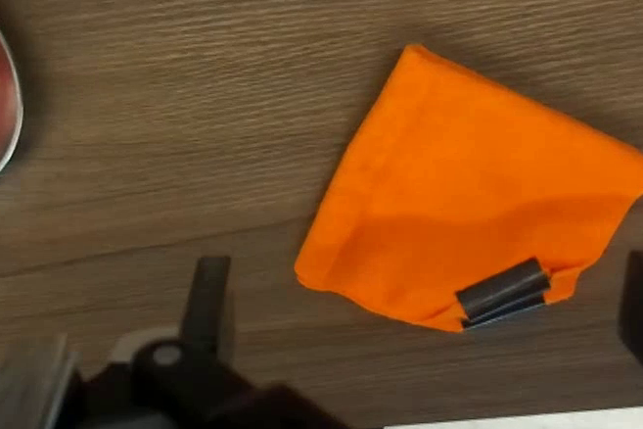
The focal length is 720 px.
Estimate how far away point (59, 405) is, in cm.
10.2
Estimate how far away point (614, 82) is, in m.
0.380
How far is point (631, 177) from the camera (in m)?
0.368
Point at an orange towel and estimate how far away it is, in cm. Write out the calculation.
Position in the image: (479, 186)
Edges: (344, 156), (581, 270)
Span in the image = √((581 - 344)² + (270 - 156)²) = 263 px
True span ≈ 14.1 cm
Distance = focal length · true span / span in the image = 720 · 14.1 / 263 = 38.6 cm
